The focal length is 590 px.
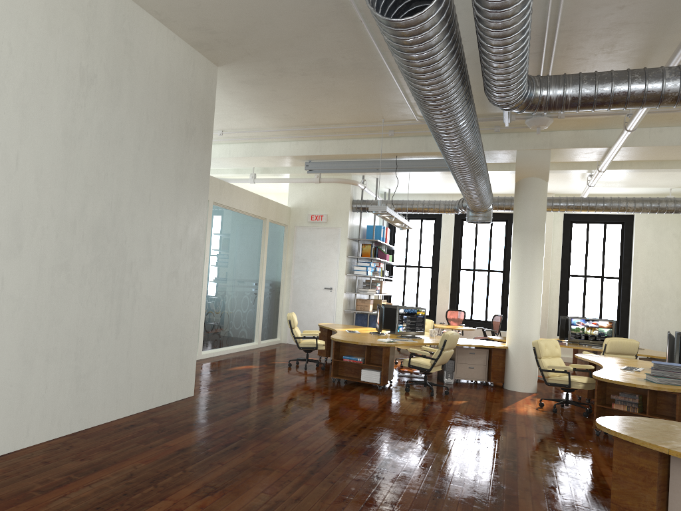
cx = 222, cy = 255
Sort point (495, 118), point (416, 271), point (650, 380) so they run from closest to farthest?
point (650, 380), point (495, 118), point (416, 271)

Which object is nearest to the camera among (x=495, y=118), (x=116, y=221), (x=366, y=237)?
(x=116, y=221)

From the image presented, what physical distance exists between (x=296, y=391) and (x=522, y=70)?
5424 millimetres

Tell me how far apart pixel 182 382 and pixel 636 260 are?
13411 millimetres

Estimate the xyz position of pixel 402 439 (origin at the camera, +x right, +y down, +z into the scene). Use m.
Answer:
(1.94, 1.98, 6.37)

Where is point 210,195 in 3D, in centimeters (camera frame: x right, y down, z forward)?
(-23, -114, 1128)

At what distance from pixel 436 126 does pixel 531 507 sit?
12.0 ft

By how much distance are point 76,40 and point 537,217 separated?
8.39 meters

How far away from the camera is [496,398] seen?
928 centimetres

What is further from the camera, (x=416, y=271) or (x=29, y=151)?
(x=416, y=271)

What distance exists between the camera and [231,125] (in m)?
11.1

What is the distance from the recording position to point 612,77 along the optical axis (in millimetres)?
5201

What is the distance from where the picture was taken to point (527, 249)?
33.5 feet

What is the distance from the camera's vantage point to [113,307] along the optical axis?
618 centimetres

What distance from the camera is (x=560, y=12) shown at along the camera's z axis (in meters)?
5.69

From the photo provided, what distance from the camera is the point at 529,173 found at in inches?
402

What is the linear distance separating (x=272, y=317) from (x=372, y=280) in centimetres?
326

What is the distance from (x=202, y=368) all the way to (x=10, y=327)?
221 inches

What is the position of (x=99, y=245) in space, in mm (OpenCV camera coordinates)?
(-1238, -104, 5922)

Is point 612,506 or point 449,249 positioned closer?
point 612,506

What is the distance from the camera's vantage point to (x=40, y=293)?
5.22 metres

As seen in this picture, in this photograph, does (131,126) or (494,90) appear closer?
(494,90)

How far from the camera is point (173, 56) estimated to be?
7.00 meters
